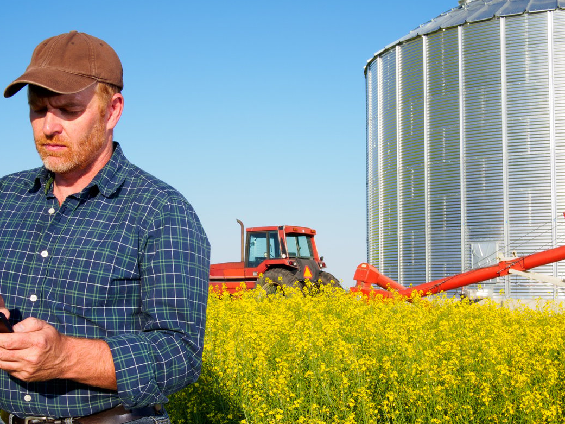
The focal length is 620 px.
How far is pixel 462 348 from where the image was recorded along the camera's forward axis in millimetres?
5653

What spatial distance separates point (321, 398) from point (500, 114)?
12.9 m

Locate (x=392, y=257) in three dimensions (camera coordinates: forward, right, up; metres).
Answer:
(17.66, 3.13, -1.30)

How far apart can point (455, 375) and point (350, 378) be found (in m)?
0.77

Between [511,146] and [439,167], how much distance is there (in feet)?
6.09

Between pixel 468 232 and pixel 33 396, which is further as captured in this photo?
pixel 468 232

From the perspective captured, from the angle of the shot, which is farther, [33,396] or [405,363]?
[405,363]

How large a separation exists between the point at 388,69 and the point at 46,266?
17.8 meters

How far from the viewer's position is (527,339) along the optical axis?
20.8 ft

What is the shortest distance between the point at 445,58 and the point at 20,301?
1630 cm

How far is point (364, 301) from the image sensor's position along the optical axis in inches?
410

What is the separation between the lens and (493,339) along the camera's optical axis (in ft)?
19.6

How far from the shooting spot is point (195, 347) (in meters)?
1.54

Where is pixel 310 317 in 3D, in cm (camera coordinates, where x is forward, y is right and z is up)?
(727, 33, -125)

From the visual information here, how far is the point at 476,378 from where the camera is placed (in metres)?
4.33

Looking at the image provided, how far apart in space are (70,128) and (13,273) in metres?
0.45

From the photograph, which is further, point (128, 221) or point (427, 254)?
point (427, 254)

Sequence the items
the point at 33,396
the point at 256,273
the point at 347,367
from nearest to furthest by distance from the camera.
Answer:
the point at 33,396
the point at 347,367
the point at 256,273

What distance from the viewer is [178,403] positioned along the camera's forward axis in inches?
153

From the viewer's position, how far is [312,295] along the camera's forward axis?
38.9ft

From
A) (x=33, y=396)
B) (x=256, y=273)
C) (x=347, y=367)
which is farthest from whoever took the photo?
(x=256, y=273)

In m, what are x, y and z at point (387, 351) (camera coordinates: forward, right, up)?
(5.41, 0.92, -1.23)

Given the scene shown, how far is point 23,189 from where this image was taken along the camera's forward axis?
6.36ft
